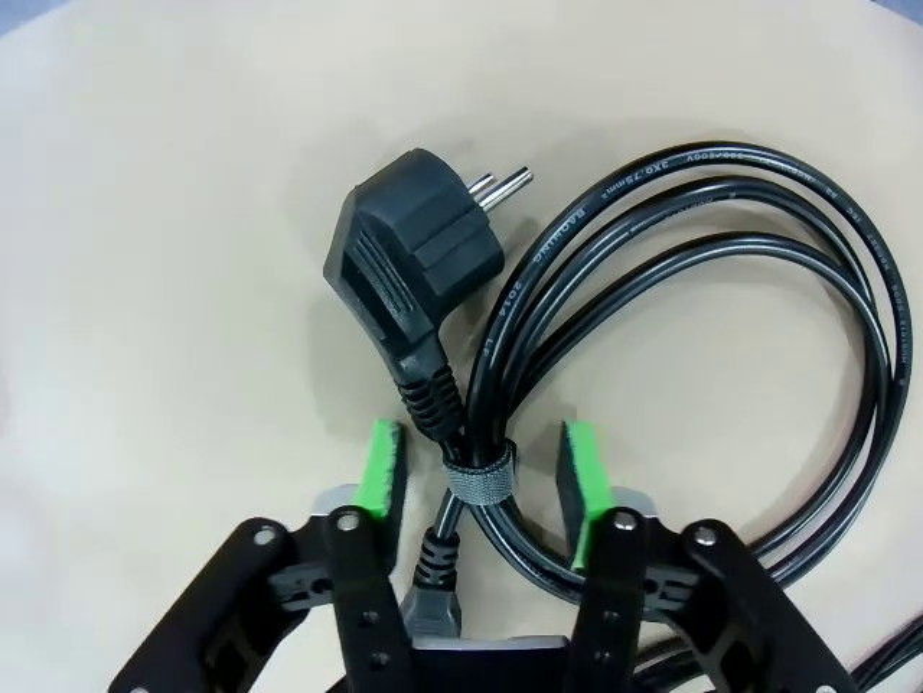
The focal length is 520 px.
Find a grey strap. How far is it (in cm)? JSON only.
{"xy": [476, 482], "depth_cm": 13.5}
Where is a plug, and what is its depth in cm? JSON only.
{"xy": [413, 259], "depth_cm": 10.8}
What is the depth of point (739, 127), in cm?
12.6
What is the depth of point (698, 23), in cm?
11.7
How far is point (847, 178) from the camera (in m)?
0.127
